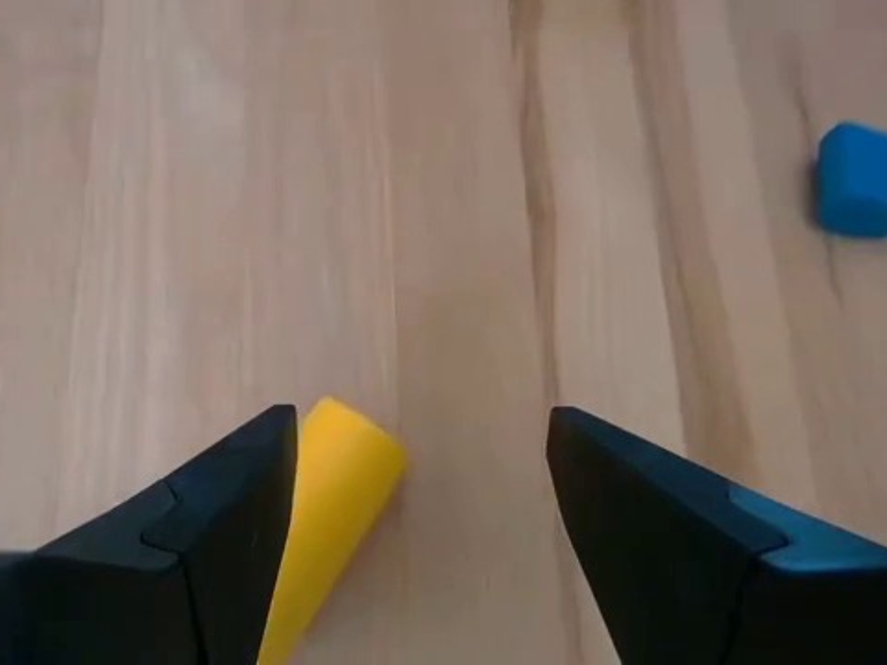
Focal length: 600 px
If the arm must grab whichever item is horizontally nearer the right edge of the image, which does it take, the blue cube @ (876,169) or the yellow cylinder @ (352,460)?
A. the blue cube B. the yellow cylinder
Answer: A. the blue cube
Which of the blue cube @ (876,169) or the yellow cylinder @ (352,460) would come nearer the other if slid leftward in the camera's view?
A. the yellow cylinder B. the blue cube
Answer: B. the blue cube
